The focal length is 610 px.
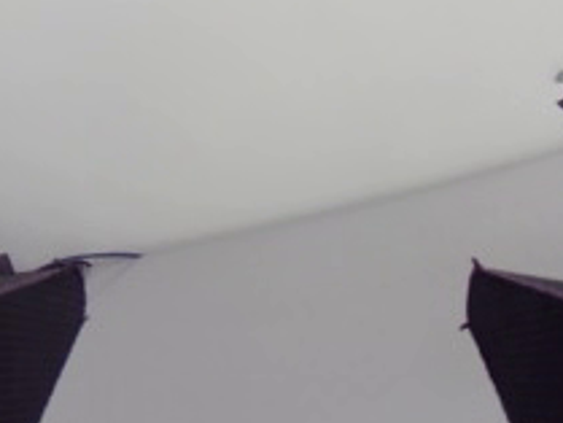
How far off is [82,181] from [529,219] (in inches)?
23.24

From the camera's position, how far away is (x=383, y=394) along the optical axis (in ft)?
1.33

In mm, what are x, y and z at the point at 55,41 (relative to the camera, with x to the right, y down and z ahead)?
(-312, -226, 773)

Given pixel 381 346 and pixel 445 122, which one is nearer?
pixel 381 346

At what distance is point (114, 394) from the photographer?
1.642 feet

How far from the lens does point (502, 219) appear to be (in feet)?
2.04

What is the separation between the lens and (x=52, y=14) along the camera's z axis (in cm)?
76.2

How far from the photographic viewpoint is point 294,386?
45.0 cm

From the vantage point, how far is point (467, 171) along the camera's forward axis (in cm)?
78.7

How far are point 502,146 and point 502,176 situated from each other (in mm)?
55

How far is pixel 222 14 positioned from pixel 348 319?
1.416ft

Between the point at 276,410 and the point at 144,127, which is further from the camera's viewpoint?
the point at 144,127

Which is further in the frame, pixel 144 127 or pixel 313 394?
pixel 144 127

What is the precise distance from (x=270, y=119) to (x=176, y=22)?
0.18m

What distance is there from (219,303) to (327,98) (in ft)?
1.00

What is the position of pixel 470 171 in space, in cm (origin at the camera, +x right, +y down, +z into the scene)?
(25.1, -5.0, 78.6)

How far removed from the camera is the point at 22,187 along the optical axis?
0.84 m

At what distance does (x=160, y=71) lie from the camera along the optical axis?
776mm

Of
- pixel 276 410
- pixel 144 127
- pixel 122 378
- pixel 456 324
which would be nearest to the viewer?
pixel 276 410

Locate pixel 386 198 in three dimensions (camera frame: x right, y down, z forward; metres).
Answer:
(0.139, -0.016, 0.803)

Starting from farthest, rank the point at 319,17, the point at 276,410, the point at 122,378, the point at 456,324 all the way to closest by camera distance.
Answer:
1. the point at 319,17
2. the point at 122,378
3. the point at 456,324
4. the point at 276,410

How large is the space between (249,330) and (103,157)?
15.24 inches

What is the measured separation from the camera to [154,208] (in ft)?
2.75
